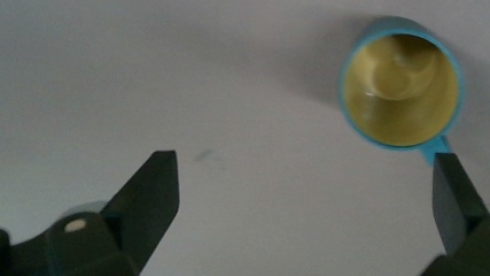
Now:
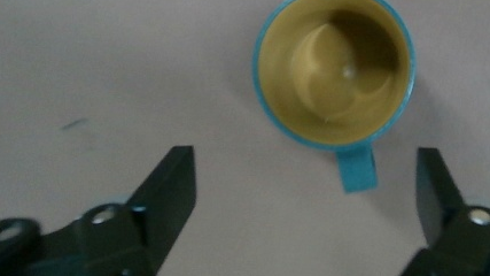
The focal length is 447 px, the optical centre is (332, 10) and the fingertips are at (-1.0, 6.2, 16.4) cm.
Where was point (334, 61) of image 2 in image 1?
[386, 54]
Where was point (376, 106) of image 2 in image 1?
[430, 79]
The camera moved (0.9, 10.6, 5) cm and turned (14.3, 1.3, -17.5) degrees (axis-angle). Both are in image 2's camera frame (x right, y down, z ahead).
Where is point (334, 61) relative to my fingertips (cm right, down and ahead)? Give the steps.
Same point in image 1: (386, 54)
Lens distortion: small
Corrected for the turn = (386, 54) rotated by (-14.3, -1.3, 17.5) degrees = (345, 184)
Disparity in y = 184 - 61 = 123 px
Pixels from centre = 184 - 10 = 174 px
Depth = (focal length * move down - pixels from centre * move ahead) / disparity = (447 * 10.6 - 174 * 5) / 123 = (4738.2 - 870) / 123 = 3868.2 / 123 = 31.4 cm
Right of the camera = (x - centre x) * depth / focal length = (334 - 332) * 31.4 / 447 = 0.1 cm
Down from the camera = (y - centre y) * depth / focal length = (61 - 10) * 31.4 / 447 = 3.6 cm
Offset = (right, down, depth) - fingertips = (0.1, 3.6, 31.4) - (-1.0, 6.2, 16.4) = (1.1, -2.6, 15.0) cm
If I closed now, would that point be between the fingertips? no
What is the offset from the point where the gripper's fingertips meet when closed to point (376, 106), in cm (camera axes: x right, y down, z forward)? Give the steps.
Same point in image 1: (430, 79)
Lens distortion: small
Corrected for the turn = (430, 79) rotated by (-14.3, -1.3, 17.5) degrees = (382, 226)
Disparity in y = 226 - 106 = 120 px
Pixels from centre = 226 - 10 = 216 px
Depth = (focal length * move down - pixels from centre * move ahead) / disparity = (447 * 10.6 - 216 * 5) / 120 = (4738.2 - 1080) / 120 = 3658.2 / 120 = 30.5 cm
Right of the camera = (x - centre x) * depth / focal length = (376 - 332) * 30.5 / 447 = 3.0 cm
Down from the camera = (y - centre y) * depth / focal length = (106 - 10) * 30.5 / 447 = 6.6 cm
Offset = (right, down, depth) - fingertips = (3.0, 6.6, 30.5) - (-1.0, 6.2, 16.4) = (4.0, 0.4, 14.1) cm
If I closed now, would that point be between the fingertips? no
